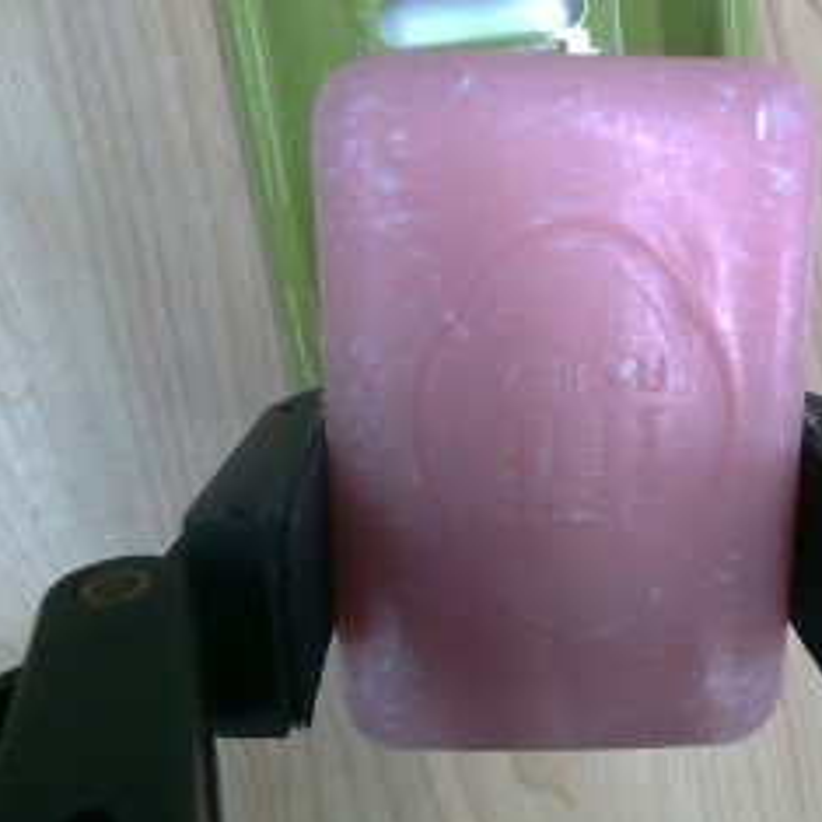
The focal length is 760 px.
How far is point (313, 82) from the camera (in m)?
0.137
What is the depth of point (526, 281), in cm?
6.6
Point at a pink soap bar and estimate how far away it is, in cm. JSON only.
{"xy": [564, 201], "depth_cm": 6.4}
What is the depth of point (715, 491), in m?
0.071
